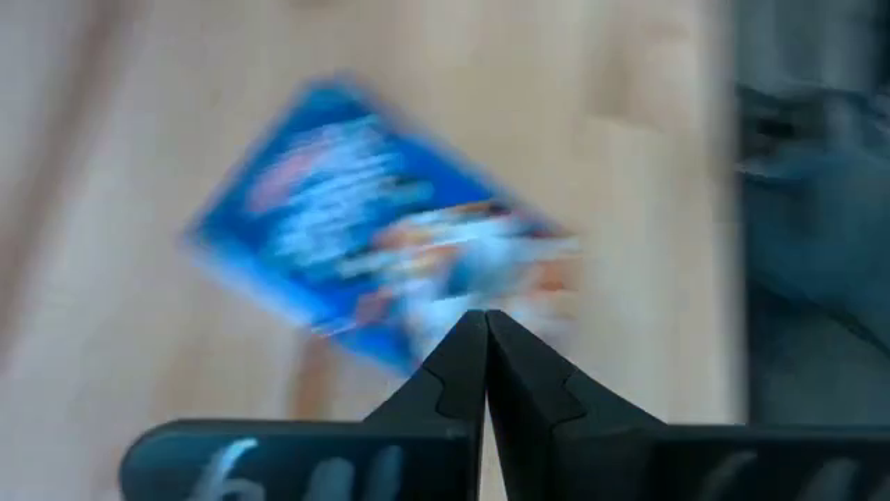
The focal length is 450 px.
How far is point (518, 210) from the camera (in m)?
0.222
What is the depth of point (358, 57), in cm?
21.0
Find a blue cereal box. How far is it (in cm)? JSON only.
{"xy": [356, 227], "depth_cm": 19.2}
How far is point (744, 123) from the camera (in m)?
0.261
